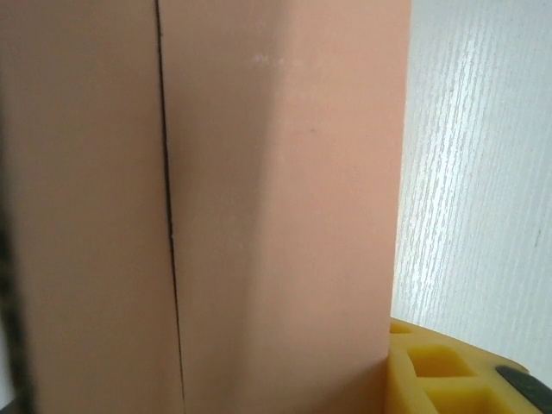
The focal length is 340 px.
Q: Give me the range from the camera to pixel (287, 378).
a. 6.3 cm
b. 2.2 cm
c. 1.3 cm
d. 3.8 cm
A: a.
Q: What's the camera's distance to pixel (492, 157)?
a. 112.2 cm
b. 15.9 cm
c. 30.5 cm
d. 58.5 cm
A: b.
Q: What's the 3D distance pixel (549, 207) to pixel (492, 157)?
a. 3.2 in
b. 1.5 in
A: b.
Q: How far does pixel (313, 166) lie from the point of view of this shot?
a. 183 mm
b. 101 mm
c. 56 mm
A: c.
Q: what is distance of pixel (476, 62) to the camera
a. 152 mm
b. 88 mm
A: a.
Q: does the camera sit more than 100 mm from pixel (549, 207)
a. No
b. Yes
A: b.
